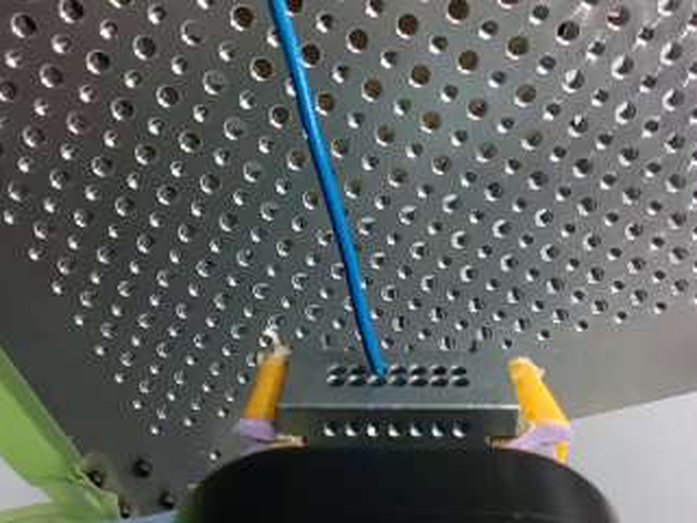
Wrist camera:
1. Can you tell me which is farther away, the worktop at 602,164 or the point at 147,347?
the point at 147,347
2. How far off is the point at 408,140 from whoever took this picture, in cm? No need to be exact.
28 cm
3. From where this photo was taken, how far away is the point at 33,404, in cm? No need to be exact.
37 cm
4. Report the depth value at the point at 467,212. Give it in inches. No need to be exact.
12 in
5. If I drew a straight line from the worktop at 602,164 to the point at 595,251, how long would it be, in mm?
46 mm
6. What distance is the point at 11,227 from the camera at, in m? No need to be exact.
0.31 m
